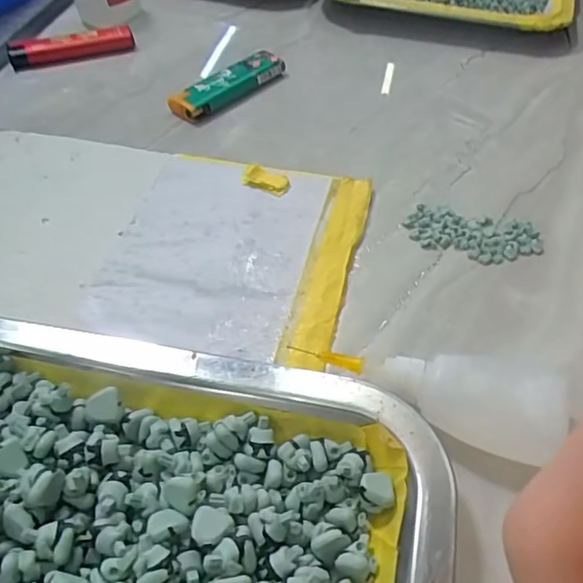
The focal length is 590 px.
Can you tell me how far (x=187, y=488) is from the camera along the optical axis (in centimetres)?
18.4

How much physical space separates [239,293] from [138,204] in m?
0.08

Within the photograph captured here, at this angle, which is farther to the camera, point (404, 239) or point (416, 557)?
point (404, 239)

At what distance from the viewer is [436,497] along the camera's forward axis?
185 millimetres

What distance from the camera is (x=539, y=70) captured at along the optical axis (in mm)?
399

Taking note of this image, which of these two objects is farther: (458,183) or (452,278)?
(458,183)

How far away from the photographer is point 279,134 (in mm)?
342

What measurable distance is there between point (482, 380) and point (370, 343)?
5.1cm

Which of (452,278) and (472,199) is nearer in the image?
(452,278)

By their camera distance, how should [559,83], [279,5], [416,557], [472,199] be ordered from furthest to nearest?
[279,5]
[559,83]
[472,199]
[416,557]

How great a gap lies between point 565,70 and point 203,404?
0.34m

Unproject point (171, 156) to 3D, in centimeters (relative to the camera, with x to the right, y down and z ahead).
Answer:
(-6.6, -7.4, 32.9)

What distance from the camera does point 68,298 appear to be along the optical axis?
263 mm

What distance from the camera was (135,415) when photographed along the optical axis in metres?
0.21

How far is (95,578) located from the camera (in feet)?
0.56

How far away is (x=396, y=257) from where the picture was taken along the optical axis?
0.922 feet

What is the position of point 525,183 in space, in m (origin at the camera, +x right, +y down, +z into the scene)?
(0.126, -0.058, 0.316)

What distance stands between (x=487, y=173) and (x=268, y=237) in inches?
5.17

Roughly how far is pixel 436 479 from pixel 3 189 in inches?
10.20

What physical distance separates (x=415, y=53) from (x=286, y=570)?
34.9 cm

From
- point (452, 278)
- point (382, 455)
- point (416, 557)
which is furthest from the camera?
point (452, 278)

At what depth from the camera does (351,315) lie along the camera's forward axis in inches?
10.06

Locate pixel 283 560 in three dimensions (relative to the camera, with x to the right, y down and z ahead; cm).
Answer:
(-0.2, 8.1, 17.9)
